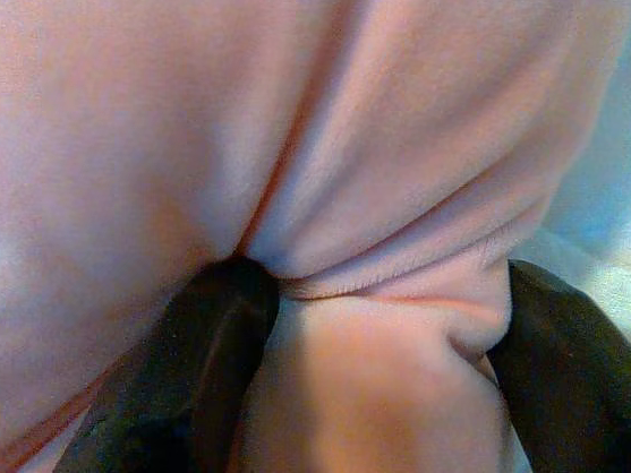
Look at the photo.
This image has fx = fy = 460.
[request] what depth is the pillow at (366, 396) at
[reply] approximately 8 cm
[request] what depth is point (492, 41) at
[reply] approximately 6 cm
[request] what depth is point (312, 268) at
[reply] approximately 9 cm
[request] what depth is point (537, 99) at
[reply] approximately 6 cm
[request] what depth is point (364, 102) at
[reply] approximately 6 cm
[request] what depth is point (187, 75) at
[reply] approximately 6 cm
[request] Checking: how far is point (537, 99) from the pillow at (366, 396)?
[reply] approximately 5 cm
